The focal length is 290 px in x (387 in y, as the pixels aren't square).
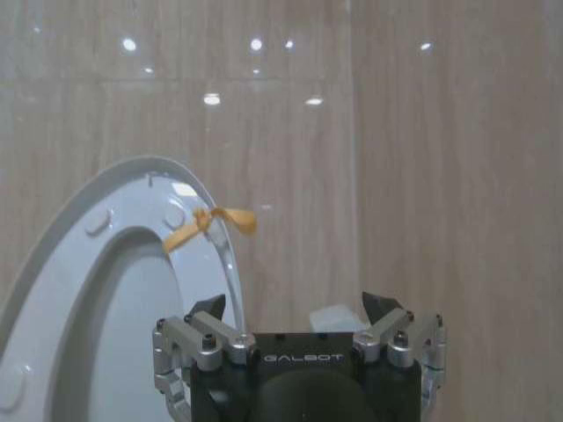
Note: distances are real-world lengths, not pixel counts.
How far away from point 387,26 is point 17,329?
0.776m

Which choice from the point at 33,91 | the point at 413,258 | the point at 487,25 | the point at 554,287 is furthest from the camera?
the point at 33,91

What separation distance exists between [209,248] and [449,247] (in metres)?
0.365

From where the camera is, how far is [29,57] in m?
0.738

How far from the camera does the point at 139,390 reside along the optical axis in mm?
468

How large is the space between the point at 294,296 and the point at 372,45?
20.14 inches

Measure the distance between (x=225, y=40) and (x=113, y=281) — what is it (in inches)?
21.96

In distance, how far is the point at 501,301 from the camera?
0.301 meters

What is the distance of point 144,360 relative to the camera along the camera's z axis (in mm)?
479

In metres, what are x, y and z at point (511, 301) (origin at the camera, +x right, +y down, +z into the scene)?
(0.238, 0.069, 0.289)

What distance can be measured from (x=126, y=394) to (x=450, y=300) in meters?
0.520

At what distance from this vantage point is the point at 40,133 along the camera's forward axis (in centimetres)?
73.6

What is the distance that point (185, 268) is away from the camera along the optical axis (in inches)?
18.17

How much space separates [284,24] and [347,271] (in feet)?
1.811

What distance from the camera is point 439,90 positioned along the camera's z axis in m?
0.410

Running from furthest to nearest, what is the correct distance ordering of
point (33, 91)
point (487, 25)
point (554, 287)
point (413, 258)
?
point (33, 91), point (413, 258), point (487, 25), point (554, 287)

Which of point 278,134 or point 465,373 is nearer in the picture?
point 465,373

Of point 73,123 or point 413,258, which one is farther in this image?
point 73,123

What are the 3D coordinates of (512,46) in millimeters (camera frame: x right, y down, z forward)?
(238, -130, 288)

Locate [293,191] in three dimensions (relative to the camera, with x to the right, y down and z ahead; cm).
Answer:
(2.6, -4.6, 78.5)

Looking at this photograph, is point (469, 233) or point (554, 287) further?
point (469, 233)

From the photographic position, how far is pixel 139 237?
499mm

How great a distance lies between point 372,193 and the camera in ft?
2.196
